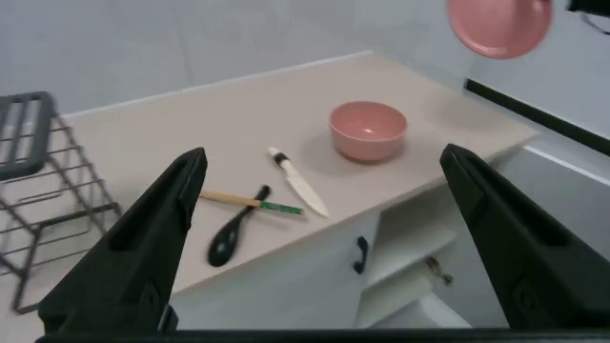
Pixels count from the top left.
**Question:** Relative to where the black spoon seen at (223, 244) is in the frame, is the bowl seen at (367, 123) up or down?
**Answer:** up

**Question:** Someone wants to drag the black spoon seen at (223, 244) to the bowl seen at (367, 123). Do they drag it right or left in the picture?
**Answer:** right

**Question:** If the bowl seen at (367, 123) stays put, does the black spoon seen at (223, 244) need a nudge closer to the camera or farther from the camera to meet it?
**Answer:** farther

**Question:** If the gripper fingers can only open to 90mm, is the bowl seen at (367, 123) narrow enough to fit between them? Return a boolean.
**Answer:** false

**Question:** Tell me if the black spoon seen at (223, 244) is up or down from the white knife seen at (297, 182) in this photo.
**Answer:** down

